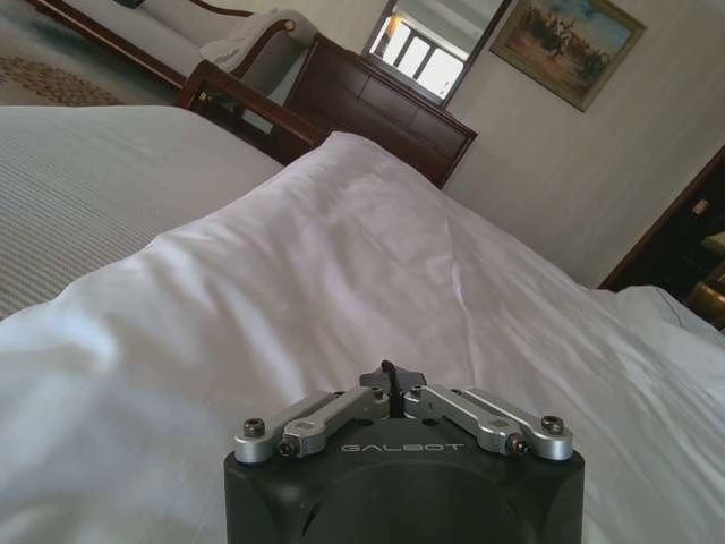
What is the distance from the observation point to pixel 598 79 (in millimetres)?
3053

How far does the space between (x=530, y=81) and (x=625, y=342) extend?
275.7cm

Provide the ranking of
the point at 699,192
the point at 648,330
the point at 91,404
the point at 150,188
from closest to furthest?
the point at 91,404, the point at 150,188, the point at 648,330, the point at 699,192

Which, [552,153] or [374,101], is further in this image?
[552,153]

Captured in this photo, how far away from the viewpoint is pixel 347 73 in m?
2.758

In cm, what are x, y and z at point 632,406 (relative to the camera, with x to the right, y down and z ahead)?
(36.3, 17.4, 60.2)

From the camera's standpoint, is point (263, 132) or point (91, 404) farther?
point (263, 132)

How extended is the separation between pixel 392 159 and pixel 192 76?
2.234 feet

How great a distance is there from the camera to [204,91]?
4.686 feet

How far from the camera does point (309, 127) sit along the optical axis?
4.724ft

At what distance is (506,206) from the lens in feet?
11.180

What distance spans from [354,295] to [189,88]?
4.104 feet

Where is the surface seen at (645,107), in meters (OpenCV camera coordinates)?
(1.956, -1.195, 3.094)

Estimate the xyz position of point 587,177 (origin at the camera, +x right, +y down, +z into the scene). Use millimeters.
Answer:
(1644, -746, 3286)

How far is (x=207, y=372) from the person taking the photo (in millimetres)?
242

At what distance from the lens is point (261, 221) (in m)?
0.459

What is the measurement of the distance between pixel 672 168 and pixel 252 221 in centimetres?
370.0

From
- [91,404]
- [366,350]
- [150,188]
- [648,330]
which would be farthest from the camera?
[648,330]

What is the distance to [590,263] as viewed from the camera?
3506 millimetres

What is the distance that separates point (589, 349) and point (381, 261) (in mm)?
434

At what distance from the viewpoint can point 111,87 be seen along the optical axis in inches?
99.76

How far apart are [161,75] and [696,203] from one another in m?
3.624
